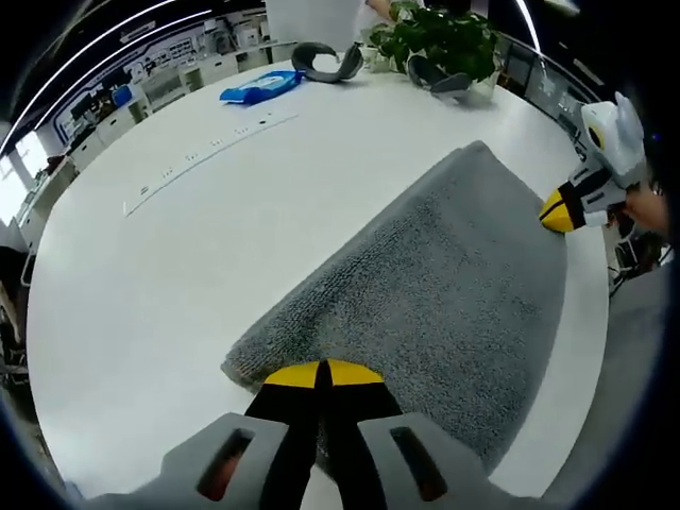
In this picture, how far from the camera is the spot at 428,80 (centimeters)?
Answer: 41.4
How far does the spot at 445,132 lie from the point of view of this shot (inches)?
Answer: 10.8
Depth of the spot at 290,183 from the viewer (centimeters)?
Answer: 20.5
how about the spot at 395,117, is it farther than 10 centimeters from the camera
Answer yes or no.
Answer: Yes.
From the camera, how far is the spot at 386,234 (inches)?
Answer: 6.1
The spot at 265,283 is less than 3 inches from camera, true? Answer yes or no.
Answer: No.
